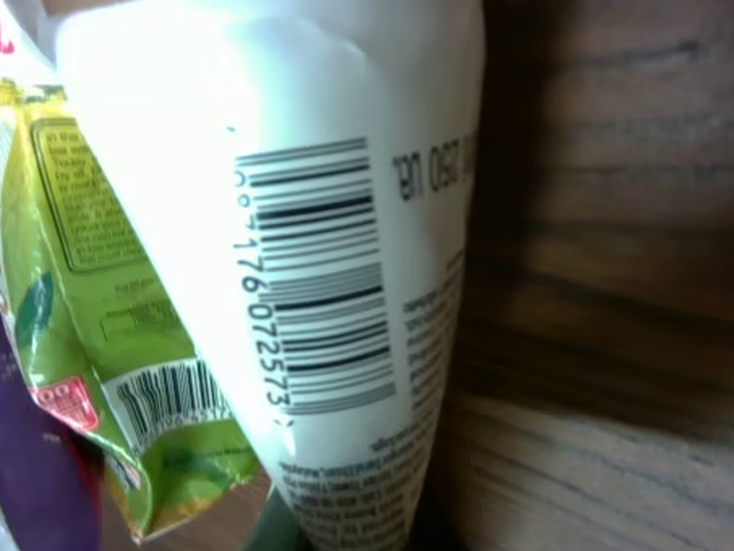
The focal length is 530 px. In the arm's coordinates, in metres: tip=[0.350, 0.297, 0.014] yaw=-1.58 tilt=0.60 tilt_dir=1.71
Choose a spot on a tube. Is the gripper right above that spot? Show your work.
Tube: at (329, 193)
Spot straight below the gripper: (423, 403)
Error right in the picture ≈ 0.006 m, ignoring height (the point only appears left of the landing spot because of the viewpoint)
Error up in the picture ≈ 0.059 m
Picture right, in the arm's axes = (cos(yaw), sin(yaw)) = (cos(-1.58), sin(-1.58)) = (-0.009, -1.000)
Picture up, in the arm's axes = (-sin(yaw), cos(yaw)) = (1.000, -0.009)
Move = error right × picture right + error up × picture up = 0.006 × (-0.009, -1.000) + 0.059 × (1.000, -0.009) = (0.059, -0.007) m
New position = tip + move = (0.350, 0.297) + (0.059, -0.007) = (0.409, 0.290) m
Distance to move = √(0.059² + (-0.007)²) = 0.059 m
Lined up (within 0.02 m)? 0.059 ≥ 0.02, so no
